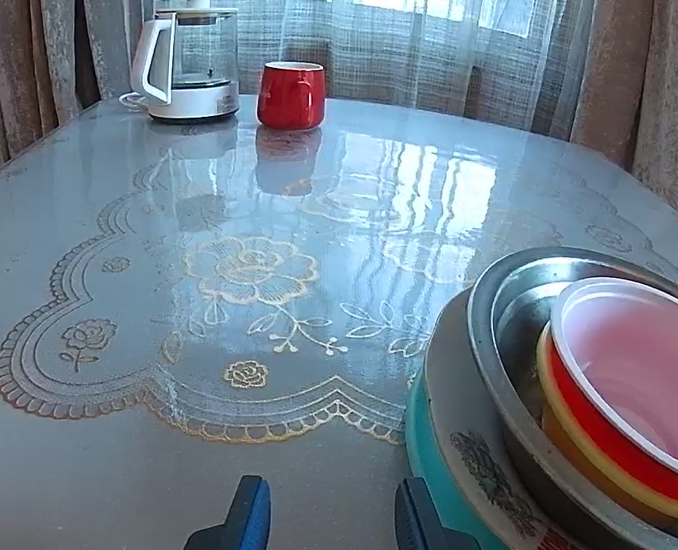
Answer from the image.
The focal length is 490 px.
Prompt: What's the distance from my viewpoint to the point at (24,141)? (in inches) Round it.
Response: In this image, the depth of the point at (24,141) is roughly 40 inches.

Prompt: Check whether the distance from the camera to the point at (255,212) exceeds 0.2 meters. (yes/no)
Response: Yes

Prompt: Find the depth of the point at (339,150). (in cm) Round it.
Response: The camera is separated from the point at (339,150) by 57 centimeters.

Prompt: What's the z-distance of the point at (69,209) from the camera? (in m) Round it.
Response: Along the camera's viewing axis, the point at (69,209) is 0.38 meters out.

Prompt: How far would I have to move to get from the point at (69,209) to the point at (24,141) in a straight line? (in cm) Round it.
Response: From the point at (69,209) to the point at (24,141) it is 91 centimeters.

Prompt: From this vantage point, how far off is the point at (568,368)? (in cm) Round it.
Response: From the lens, the point at (568,368) is about 14 centimeters away.

